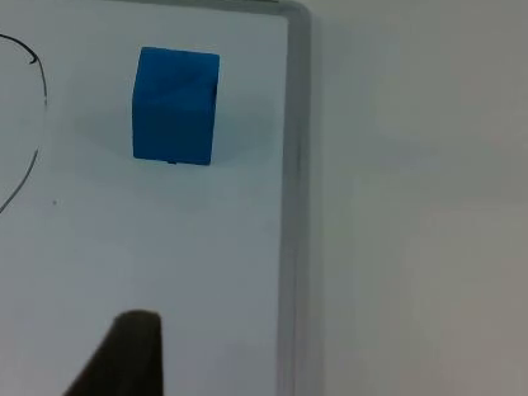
[INFO] width across the blue cube: 4.8cm
[INFO] the blue cube real-world length: 6.8cm
